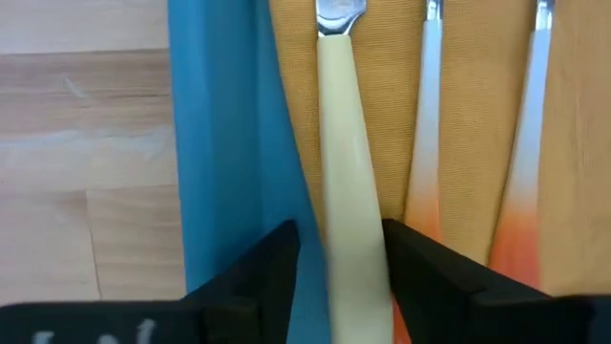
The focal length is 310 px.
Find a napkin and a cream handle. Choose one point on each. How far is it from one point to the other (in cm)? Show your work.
Napkin: at (467, 114), depth ≈ 9.3 cm
Cream handle: at (355, 277), depth ≈ 8.9 cm
Gap across the image ≈ 5.9 cm
Depth gap = 9.3 - 8.9 = 0.4 cm
Distance = √(gap across the image² + depth gap²) = √(5.9² + 0.4²) = 5.9 cm
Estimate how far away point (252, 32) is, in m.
0.092
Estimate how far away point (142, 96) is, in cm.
10.3
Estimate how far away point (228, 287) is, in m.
0.062
